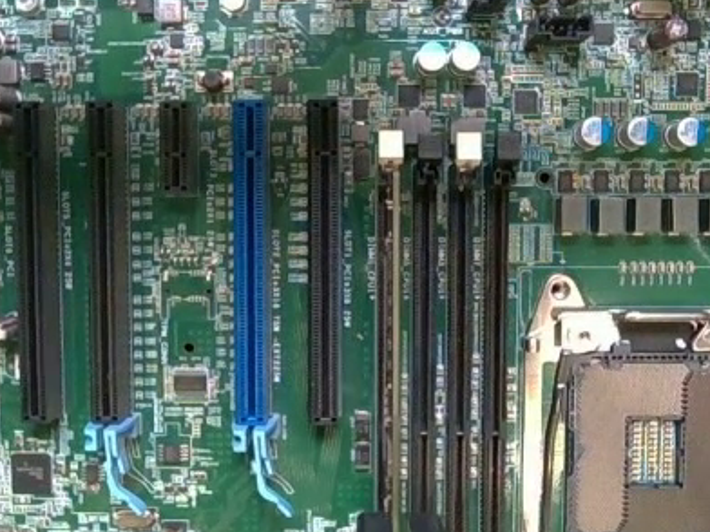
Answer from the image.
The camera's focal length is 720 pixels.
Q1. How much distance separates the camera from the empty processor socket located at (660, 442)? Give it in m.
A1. 0.209

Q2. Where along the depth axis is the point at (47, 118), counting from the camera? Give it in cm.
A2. 20.0

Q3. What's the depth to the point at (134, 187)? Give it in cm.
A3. 20.6

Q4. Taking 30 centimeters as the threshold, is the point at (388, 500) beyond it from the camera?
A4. no

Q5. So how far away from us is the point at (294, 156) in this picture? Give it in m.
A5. 0.206

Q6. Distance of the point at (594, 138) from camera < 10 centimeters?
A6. no

